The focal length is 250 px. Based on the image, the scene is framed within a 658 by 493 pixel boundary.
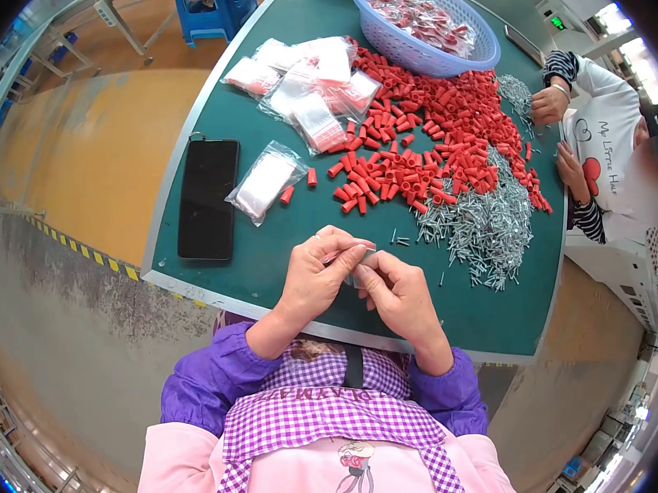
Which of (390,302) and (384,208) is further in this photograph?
(384,208)

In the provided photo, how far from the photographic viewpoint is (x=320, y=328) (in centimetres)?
33.4

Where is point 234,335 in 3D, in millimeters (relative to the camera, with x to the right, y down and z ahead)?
(-108, 101, 262)

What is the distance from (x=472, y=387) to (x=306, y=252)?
0.290m

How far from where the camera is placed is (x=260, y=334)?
10.18 inches

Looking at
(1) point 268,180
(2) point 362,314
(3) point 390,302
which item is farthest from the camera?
(2) point 362,314

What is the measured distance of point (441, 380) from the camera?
0.842 ft

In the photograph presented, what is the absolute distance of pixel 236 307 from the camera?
0.312m

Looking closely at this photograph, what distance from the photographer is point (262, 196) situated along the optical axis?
0.982 feet

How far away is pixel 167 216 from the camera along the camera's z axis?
29.7 cm

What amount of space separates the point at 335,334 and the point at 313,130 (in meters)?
0.279

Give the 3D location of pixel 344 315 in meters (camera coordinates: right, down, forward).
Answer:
(0.022, 0.095, 0.340)

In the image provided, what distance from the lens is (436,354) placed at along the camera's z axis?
0.253 meters

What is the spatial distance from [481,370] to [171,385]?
167.4 centimetres

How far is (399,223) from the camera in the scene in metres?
0.344

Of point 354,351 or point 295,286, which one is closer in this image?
point 295,286

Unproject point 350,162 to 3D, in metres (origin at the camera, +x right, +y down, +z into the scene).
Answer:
(0.029, -0.113, 0.326)

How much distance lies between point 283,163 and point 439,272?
27.1 cm

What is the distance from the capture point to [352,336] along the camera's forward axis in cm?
33.8

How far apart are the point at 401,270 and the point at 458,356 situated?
15.0 centimetres

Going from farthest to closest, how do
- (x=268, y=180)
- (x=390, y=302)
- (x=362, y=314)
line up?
(x=362, y=314) > (x=268, y=180) > (x=390, y=302)

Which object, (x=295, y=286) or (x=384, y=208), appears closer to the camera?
(x=295, y=286)

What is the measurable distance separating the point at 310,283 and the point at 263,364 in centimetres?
11.4
